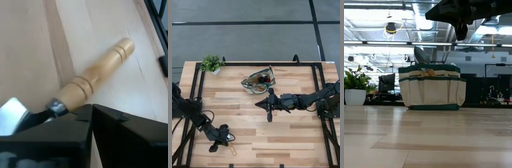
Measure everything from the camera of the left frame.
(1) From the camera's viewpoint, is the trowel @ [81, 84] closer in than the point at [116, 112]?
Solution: No.
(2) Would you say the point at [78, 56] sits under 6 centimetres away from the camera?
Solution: No.
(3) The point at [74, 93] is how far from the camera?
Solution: About 10.2 centimetres.
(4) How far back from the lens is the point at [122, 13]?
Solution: Somewhere near 17.2 centimetres.
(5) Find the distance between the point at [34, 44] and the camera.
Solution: 11.0 centimetres.
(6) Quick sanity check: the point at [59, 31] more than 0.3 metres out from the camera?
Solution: No.
